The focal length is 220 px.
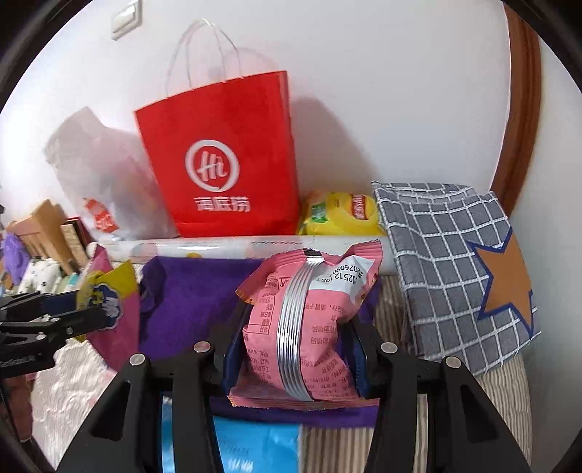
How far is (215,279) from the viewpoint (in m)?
0.325

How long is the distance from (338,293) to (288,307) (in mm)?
20

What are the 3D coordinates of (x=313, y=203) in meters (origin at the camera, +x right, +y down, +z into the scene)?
(0.030, -0.077, 0.384)

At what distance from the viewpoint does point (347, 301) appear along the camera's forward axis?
8.4cm

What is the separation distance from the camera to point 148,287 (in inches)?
11.70

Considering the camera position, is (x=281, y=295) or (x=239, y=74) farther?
(x=239, y=74)

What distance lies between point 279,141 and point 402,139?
244mm

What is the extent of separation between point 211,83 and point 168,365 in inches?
16.47

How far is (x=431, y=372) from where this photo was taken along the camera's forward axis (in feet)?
0.197

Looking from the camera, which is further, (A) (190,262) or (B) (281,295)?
(A) (190,262)

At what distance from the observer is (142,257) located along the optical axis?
0.340m

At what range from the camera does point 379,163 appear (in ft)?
1.253

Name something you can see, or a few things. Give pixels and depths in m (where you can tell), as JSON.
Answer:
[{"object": "star", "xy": [508, 281]}, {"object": "pink snack packet", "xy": [305, 327], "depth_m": 0.078}, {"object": "yellow packet", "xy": [342, 214], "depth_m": 0.370}]

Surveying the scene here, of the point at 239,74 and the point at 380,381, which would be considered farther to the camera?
the point at 239,74

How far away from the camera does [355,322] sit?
86 mm

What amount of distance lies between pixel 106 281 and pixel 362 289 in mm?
188

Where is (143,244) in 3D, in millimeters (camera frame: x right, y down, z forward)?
(-275, -6, 337)

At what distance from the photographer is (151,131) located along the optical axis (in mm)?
246
